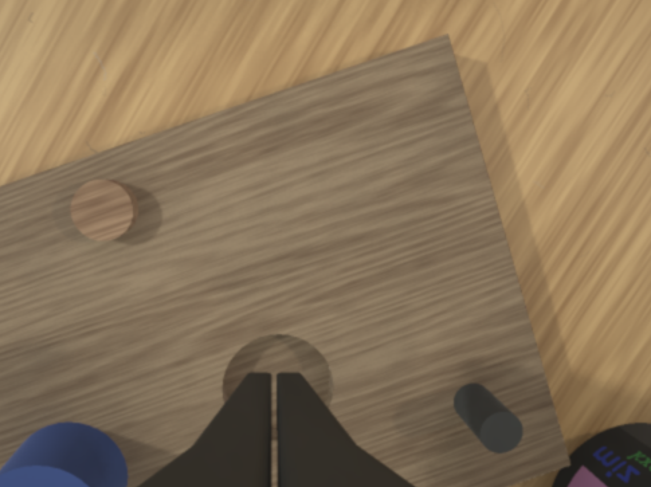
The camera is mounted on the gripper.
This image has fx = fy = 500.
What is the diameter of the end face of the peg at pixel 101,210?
Approximately 2.0 cm.
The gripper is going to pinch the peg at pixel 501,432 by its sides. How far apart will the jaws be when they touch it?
Approximately 1.4 cm.
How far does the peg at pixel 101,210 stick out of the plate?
Approximately 0.7 cm.
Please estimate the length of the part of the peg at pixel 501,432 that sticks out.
Approximately 2.2 cm.
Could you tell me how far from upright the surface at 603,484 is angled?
Approximately 4 degrees.
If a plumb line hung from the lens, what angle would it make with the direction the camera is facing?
Approximately 11 degrees.
